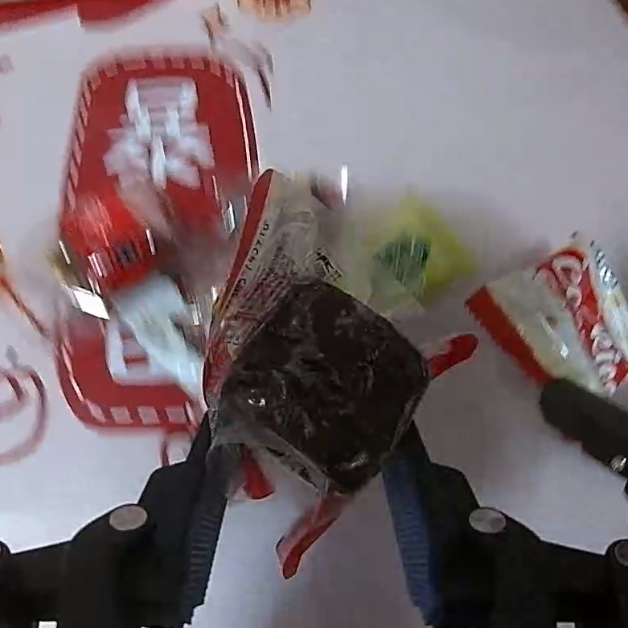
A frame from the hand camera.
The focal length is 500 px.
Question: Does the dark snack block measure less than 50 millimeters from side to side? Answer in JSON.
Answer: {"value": true}

